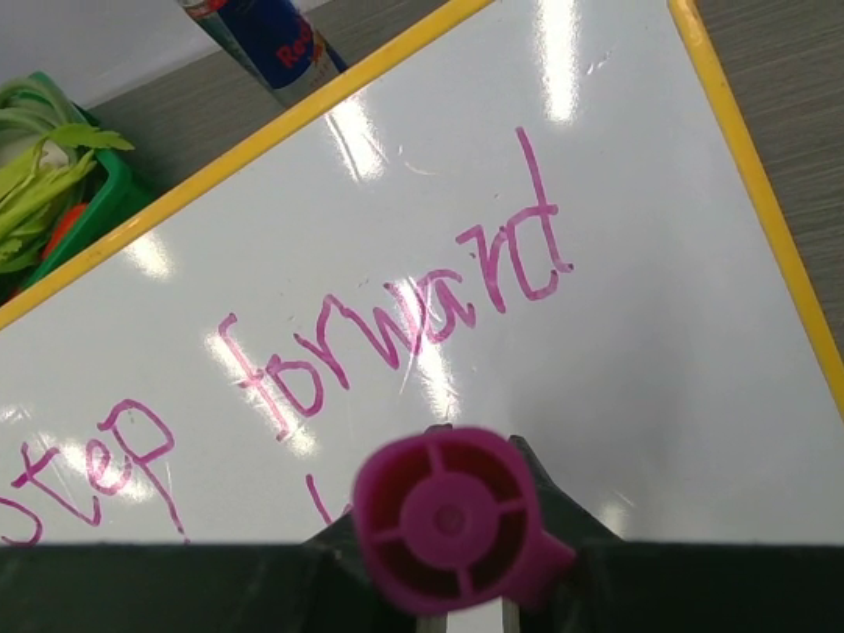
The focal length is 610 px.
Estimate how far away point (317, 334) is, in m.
0.204
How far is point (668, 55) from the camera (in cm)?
16.3
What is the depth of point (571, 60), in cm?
16.7
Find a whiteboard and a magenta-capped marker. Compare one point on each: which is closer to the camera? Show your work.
Whiteboard: at (524, 201), depth: about 18.1 cm
Magenta-capped marker: at (451, 537), depth: about 4.9 cm
Compare the depths: 4.9 < 18.1
Answer: magenta-capped marker
